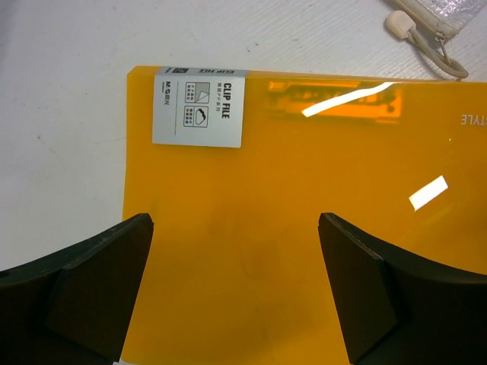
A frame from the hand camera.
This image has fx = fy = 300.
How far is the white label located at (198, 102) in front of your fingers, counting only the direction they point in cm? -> Close to 10.8cm.
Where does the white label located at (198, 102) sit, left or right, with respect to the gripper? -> Left, judging by the image.
